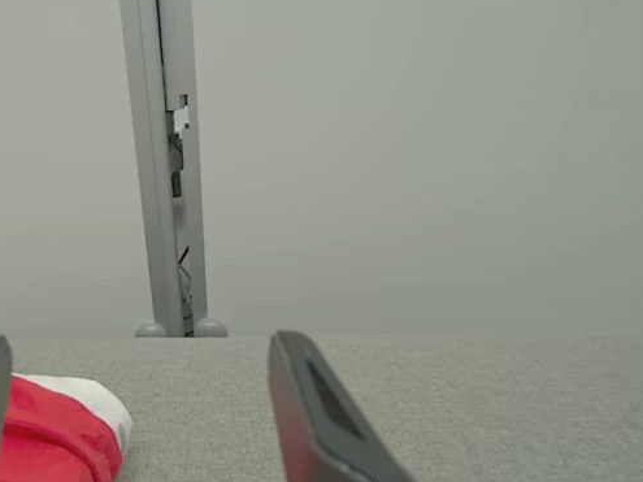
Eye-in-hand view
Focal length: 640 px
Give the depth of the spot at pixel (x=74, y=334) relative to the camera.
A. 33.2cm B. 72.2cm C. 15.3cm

B

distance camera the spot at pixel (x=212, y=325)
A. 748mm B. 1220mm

A

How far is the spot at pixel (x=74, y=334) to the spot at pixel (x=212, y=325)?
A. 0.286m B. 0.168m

B

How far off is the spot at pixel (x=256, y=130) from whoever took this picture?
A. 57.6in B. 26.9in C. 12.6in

B

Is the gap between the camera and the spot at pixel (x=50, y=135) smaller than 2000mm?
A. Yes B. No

A

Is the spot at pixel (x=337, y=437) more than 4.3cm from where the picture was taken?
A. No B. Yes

B

